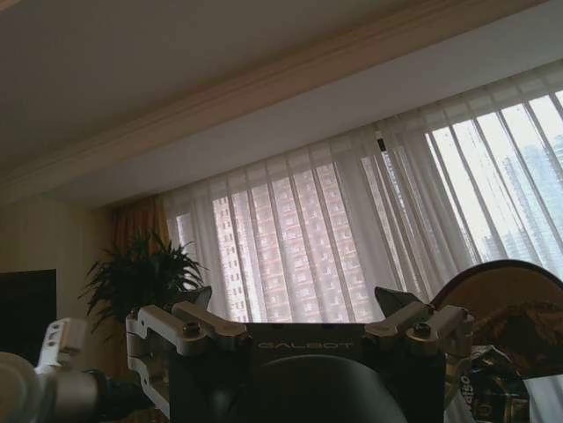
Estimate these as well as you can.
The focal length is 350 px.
Input: Point column 484, row 309 further away than the curtains @ column 352, row 239? True or false?
Output: False
Input: From where this photo was taken, how far away is point column 471, row 135? Reply in plain English.
Output: Approximately 8.4 ft.
Input: Along the viewing direction, how far away is point column 424, row 94? Reply in plain English.
Output: 7.8 ft, roughly.
Input: Point column 362, row 129 or point column 171, row 157, which one's closer? Reply in plain English.
Output: I'd say point column 171, row 157.
Input: Need depth of point column 480, row 100 from the camera. Reply in plain English.
Output: Around 8.5 ft.
Input: What's the camera depth reading for point column 336, row 189? Reply in plain English.
Output: Roughly 9.0 ft from the viewpoint.
